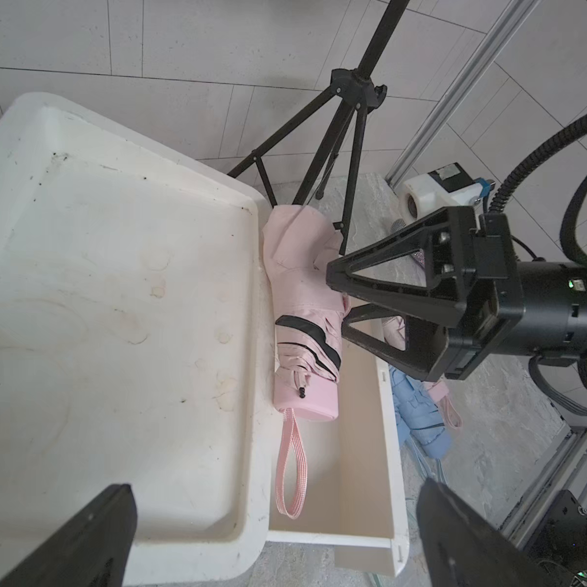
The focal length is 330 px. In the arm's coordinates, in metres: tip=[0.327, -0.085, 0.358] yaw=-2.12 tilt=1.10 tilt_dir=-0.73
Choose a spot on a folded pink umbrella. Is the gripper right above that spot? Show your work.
Folded pink umbrella: at (305, 315)
Spot straight below the gripper: (211, 519)
Gap right in the image ≈ 0.050 m
Gap up in the image ≈ 0.118 m
Image right, in the arm's axes = (cos(yaw), sin(yaw)) = (cos(-2.12), sin(-2.12)) = (-0.522, -0.853)
Image up, in the arm's axes = (-sin(yaw), cos(yaw)) = (0.853, -0.522)
Move = gap right × image right + gap up × image up = 0.050 × (-0.522, -0.853) + 0.118 × (0.853, -0.522) = (0.075, -0.104) m
Goal = tip + move = (0.327, -0.085) + (0.075, -0.104) = (0.402, -0.189) m
Length of the move = √(0.075² + (-0.104)²) = 0.128 m
Lined up (within 0.02 m)? 0.128 ≥ 0.02, so no
